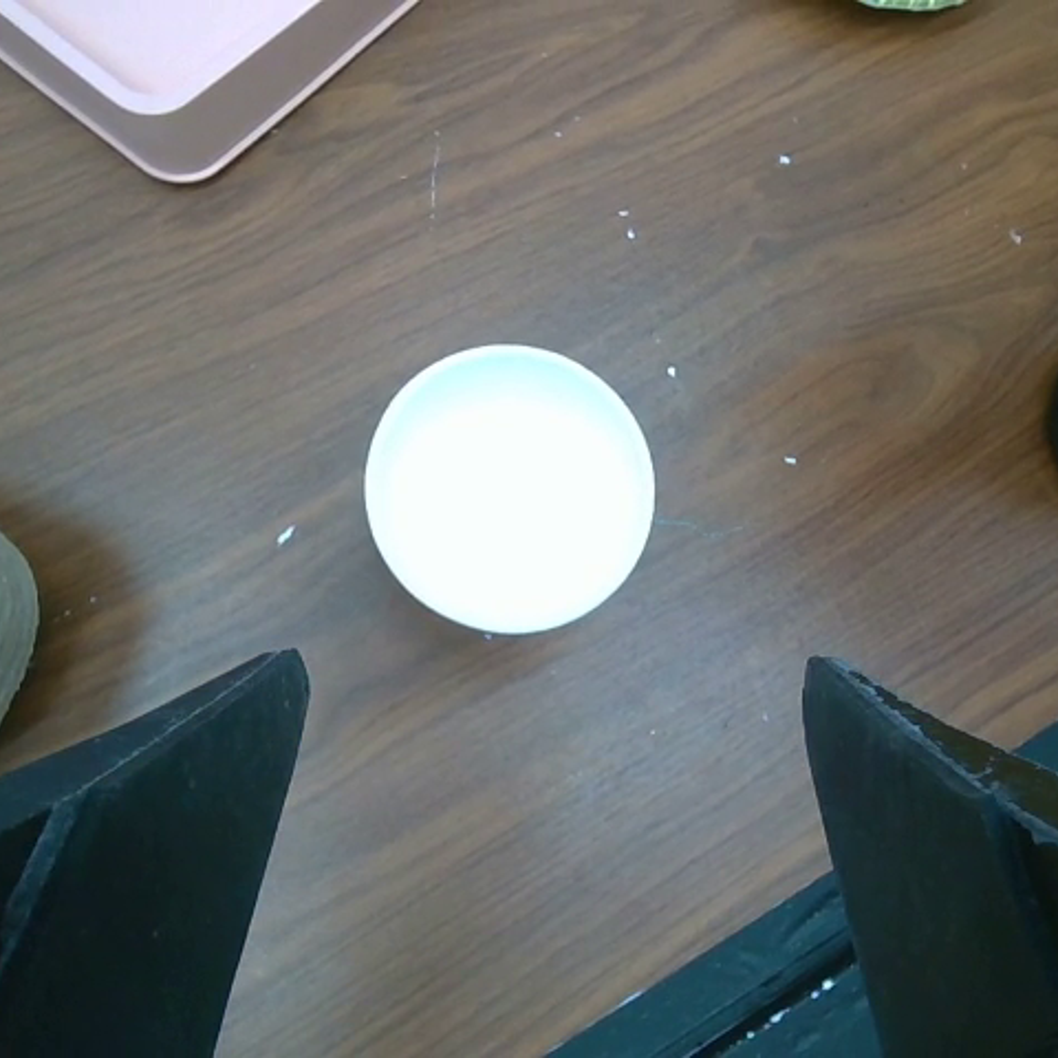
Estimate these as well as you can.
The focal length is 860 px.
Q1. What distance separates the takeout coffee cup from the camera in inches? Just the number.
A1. 10.3

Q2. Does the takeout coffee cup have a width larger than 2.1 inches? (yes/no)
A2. Yes.

